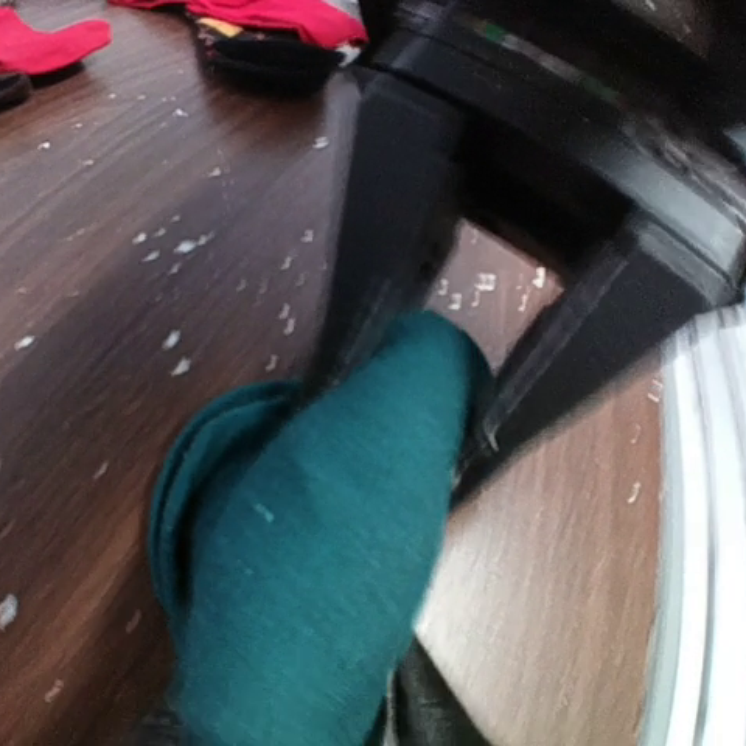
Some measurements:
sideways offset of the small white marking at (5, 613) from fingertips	63 millimeters to the left
